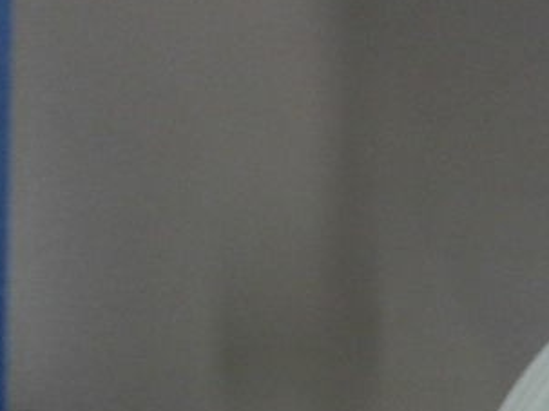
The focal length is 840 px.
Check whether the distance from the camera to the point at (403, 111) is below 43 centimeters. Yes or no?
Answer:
yes
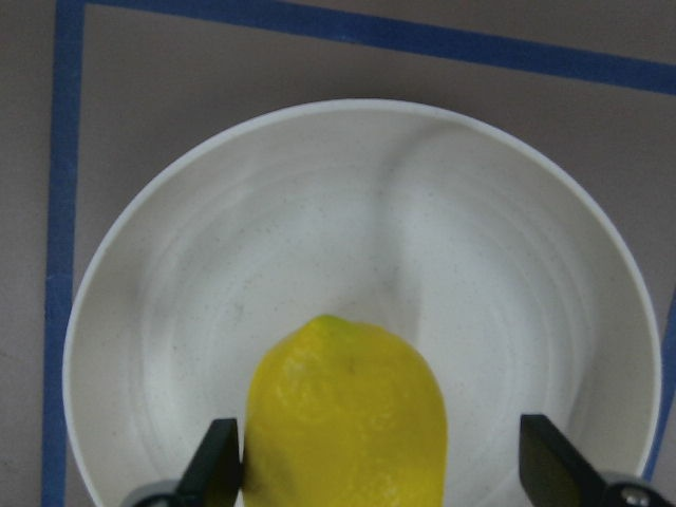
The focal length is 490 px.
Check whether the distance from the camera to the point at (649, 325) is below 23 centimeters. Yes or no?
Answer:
yes
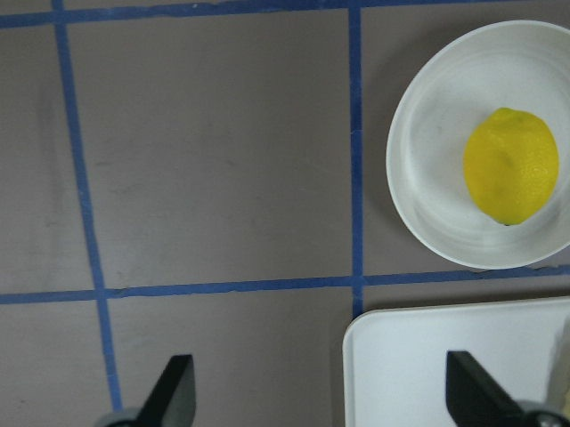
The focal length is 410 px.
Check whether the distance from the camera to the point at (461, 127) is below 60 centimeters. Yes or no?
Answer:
yes
